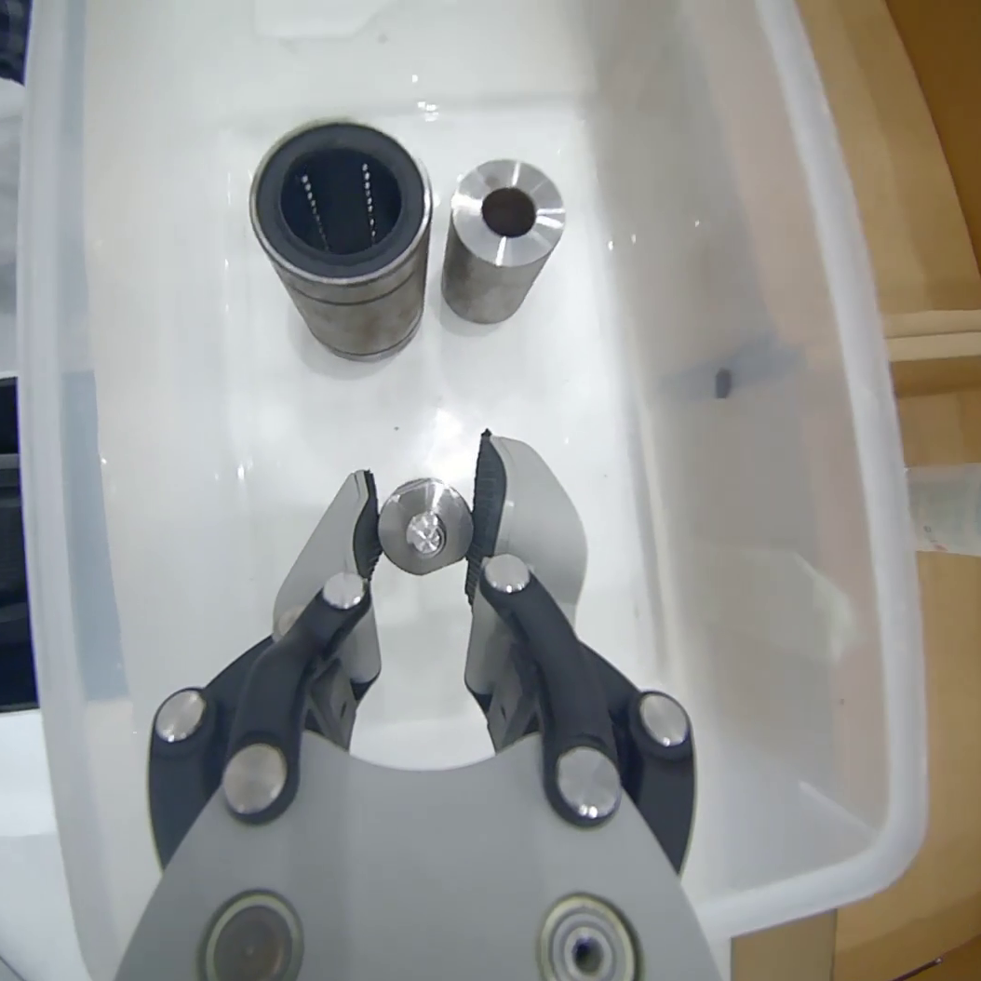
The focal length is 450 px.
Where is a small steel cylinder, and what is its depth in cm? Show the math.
Location: (508, 213)
Edge pixels: (449, 235), (553, 249)
Span in the image = √((553 - 449)² + (249 - 235)²) = 105 px
True span ≈ 3.5 cm
Depth = focal length · true span / span in the image = 450 · 3.5 / 105 = 15.0 cm
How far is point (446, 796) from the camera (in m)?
0.056
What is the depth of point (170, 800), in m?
0.060
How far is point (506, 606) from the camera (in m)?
0.084
